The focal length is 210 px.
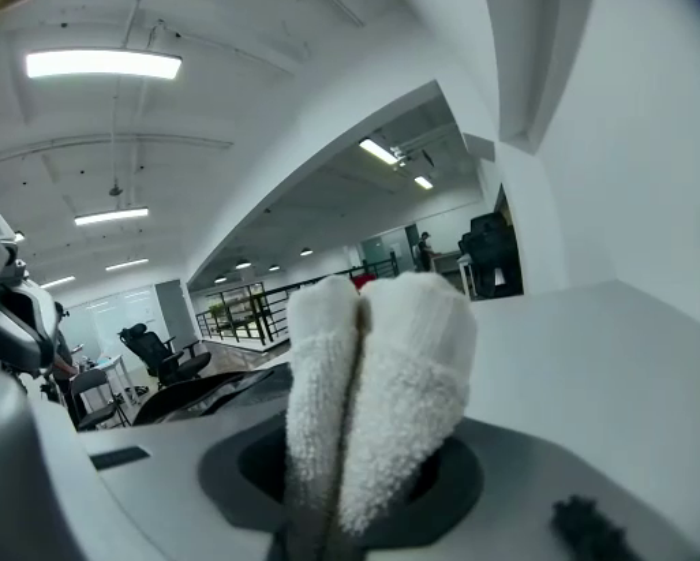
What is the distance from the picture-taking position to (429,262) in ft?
18.27

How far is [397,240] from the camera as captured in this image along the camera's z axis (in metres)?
5.49

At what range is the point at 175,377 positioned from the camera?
1.62m

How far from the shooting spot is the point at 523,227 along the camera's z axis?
94.3 centimetres

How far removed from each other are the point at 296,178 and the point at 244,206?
3.553 ft

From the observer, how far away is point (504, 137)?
86.3 centimetres

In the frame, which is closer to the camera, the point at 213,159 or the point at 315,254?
the point at 213,159

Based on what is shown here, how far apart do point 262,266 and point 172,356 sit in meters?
3.97

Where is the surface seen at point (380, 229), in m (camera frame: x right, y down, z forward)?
(0.840, -1.418, 5.671)

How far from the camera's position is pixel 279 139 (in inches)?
81.64

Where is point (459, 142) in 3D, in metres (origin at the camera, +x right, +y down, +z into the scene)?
(2.300, -2.942, 3.656)

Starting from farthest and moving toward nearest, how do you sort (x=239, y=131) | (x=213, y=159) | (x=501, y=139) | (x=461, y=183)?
(x=461, y=183) > (x=213, y=159) > (x=239, y=131) > (x=501, y=139)

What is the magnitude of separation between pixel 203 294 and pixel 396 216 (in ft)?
19.72

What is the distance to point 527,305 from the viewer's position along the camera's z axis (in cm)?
44.8

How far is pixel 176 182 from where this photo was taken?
3.09 meters

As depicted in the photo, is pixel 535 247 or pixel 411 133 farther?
pixel 411 133

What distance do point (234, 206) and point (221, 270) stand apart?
3008 mm

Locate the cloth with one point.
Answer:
(378, 378)
